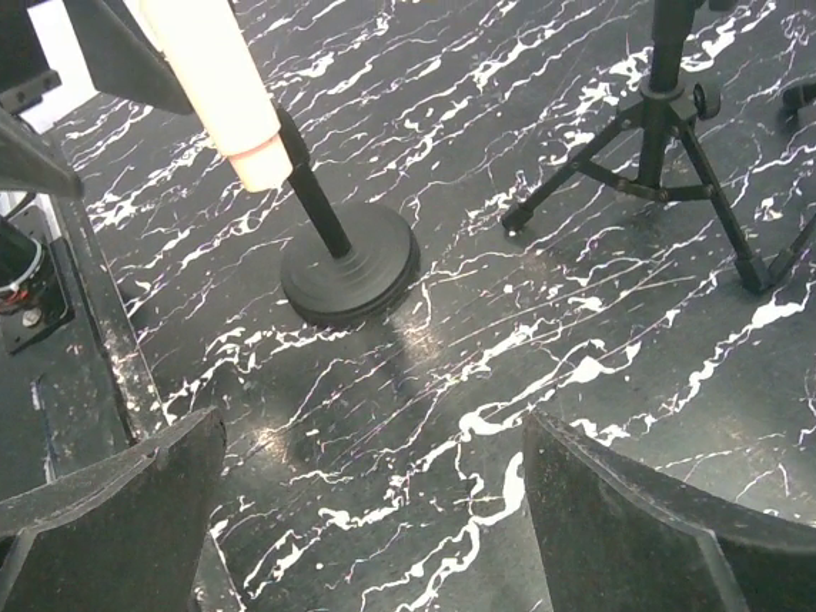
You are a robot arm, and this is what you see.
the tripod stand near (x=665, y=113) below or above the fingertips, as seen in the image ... Above
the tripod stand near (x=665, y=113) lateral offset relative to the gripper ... Right by 16.2 cm
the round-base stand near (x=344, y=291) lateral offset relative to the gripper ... Left by 2.2 cm
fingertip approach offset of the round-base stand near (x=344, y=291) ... 21.7 cm
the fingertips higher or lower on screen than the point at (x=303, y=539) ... Higher
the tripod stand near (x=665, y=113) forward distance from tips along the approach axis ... 21.7 cm
